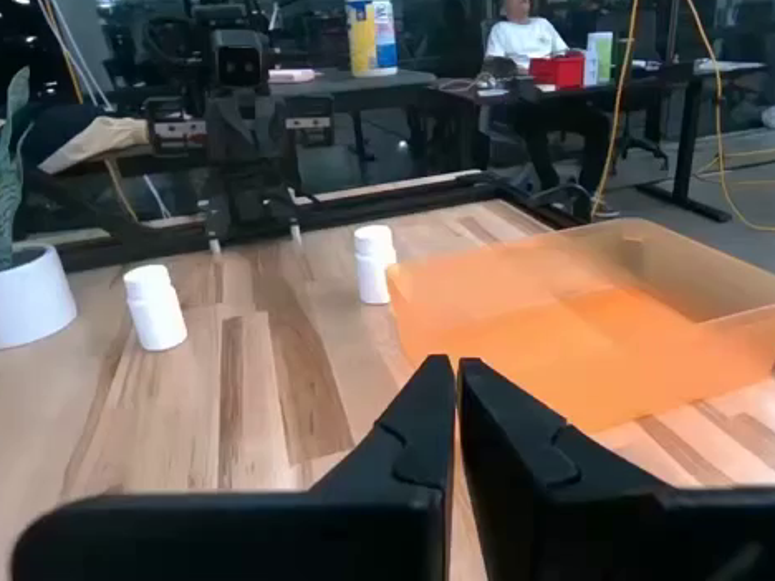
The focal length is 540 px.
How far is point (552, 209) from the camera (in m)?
0.718
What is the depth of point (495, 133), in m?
2.999
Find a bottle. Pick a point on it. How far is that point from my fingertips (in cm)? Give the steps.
Where the fingertips would meet: pixel (462, 376), depth ≈ 10.9 cm
Bottle: pixel (156, 313), depth ≈ 47.5 cm
Ahead = object depth - fingertip depth = 47.5 - 10.9 = 36.6 cm
Right of the fingertips ≈ -23.6 cm
Down from the fingertips ≈ 0.7 cm
Straight-line distance = sqrt(ahead^2 + right^2 + down^2) = sqrt(36.6^2 + (-23.6)^2 + 0.7^2) = 43.6 cm
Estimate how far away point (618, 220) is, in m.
0.501
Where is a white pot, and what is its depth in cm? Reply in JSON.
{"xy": [12, 305], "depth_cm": 50.0}
